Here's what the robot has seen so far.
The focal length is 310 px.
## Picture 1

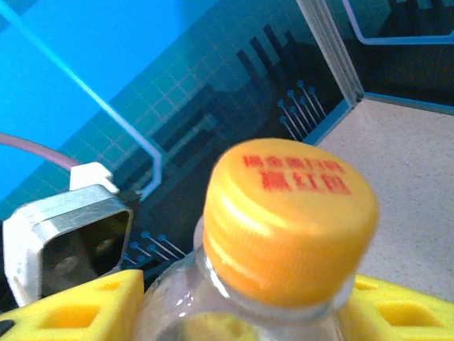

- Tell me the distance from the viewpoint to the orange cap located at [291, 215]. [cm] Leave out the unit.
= 5.4
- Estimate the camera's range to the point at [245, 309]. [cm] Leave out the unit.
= 6.2
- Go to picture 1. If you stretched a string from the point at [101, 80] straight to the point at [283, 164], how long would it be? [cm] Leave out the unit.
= 61.7
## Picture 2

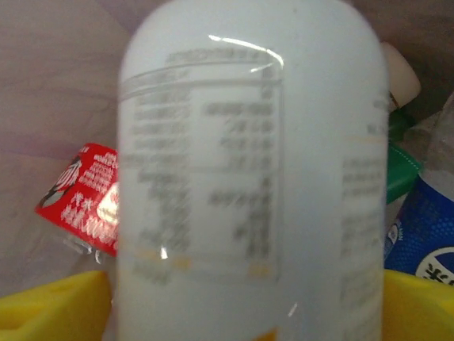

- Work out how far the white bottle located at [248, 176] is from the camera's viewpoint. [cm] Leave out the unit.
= 5.7
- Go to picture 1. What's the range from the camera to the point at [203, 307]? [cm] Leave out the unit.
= 6.6
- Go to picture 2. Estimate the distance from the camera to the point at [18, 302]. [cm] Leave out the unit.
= 7.2
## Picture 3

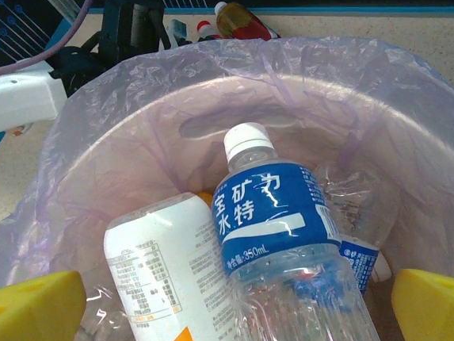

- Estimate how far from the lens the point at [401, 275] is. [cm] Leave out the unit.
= 8.8
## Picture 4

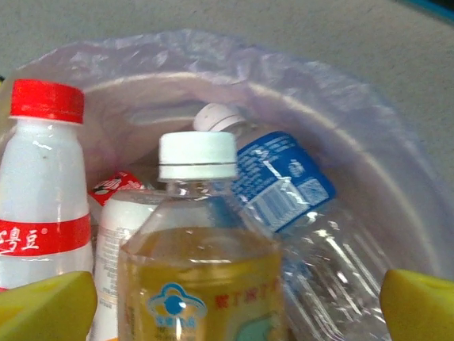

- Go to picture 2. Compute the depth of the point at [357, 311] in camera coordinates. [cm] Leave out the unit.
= 6.6
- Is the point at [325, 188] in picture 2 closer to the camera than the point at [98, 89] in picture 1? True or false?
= true
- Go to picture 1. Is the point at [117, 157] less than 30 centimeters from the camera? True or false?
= false
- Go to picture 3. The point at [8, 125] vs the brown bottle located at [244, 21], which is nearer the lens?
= point at [8, 125]
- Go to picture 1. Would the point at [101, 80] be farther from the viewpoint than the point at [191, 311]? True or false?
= true
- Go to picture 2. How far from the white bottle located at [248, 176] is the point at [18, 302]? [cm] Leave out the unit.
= 6.1
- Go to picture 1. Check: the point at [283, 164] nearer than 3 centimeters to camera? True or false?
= false
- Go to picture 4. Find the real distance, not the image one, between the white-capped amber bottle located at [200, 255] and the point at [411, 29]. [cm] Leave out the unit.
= 55.8
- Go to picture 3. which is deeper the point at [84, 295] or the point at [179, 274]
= point at [179, 274]
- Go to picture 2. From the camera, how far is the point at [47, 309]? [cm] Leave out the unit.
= 6.8
